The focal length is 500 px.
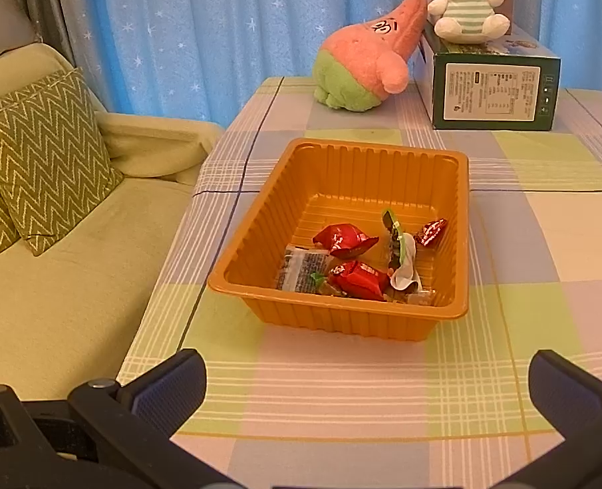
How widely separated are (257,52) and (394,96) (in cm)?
51.4

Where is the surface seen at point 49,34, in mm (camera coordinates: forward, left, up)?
(1359, 837, 660)

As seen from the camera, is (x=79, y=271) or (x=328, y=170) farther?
(x=79, y=271)

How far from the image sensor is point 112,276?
1.059 meters

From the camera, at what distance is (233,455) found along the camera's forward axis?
35.3cm

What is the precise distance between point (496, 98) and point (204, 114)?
95.6cm

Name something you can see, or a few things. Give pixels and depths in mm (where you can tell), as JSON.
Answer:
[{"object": "pink-green plush", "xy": [368, 61], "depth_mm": 748}, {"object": "clear packet", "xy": [301, 269]}, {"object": "green-white wrapper", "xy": [400, 252], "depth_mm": 476}, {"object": "orange plastic tray", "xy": [275, 198], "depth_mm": 524}, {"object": "green box", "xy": [497, 92], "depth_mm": 694}]

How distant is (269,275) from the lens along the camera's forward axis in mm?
495

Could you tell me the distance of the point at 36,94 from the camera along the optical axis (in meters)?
1.119

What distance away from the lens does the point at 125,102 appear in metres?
1.486

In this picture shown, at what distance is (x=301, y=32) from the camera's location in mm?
1102

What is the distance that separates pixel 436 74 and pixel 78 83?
100.1cm

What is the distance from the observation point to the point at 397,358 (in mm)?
413

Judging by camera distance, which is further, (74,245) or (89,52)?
(89,52)

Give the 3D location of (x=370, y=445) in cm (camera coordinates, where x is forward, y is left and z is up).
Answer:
(35.0, -4.9, -15.2)

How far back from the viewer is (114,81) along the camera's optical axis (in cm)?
144.6

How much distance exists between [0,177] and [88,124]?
0.298m

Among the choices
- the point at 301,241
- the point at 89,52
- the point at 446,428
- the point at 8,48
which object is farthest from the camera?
the point at 89,52
